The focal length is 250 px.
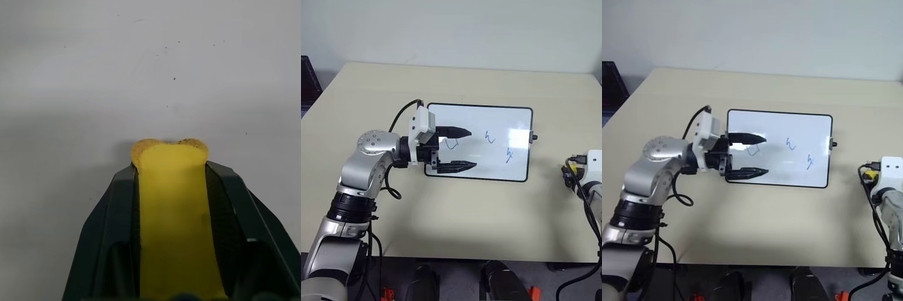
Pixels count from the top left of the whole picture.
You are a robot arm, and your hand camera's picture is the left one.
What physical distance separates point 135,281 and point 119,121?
7.5 centimetres

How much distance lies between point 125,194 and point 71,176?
0.136 feet

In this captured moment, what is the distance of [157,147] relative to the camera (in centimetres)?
9.9

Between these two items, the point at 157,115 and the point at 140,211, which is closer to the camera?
the point at 140,211

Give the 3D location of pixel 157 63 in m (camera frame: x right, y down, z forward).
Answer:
(0.004, -0.049, 0.138)

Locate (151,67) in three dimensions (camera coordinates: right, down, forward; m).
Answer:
(0.001, -0.046, 0.137)

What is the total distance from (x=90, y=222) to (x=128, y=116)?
0.067m

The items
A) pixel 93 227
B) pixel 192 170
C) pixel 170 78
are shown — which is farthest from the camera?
pixel 170 78

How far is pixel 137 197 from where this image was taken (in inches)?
3.17

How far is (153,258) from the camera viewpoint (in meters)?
0.078

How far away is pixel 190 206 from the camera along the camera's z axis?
0.088 m

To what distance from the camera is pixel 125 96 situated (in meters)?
0.128

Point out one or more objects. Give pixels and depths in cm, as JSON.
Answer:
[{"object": "yellow eraser", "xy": [172, 213], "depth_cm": 8.6}]

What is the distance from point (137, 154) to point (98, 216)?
34 mm

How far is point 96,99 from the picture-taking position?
0.125 metres

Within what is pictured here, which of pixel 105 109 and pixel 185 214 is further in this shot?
pixel 105 109

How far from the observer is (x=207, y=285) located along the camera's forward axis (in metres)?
0.076

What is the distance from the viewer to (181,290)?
7.5 centimetres
